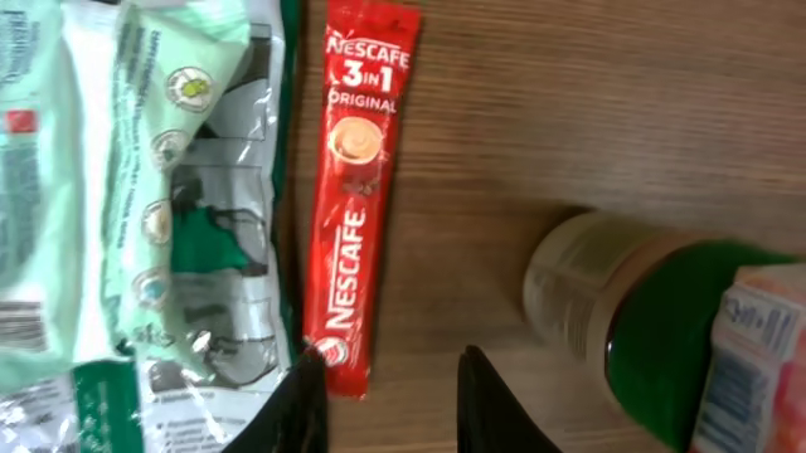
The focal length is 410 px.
Input: Check whether the end effector's approach axis comes within 0.5 inches of the thin red coffee sachet seen at (359,189). True or false?
Output: False
Input: how much further forward from the gripper tips to the thin red coffee sachet seen at (359,189)
A rough figure will do.
Output: 3 inches
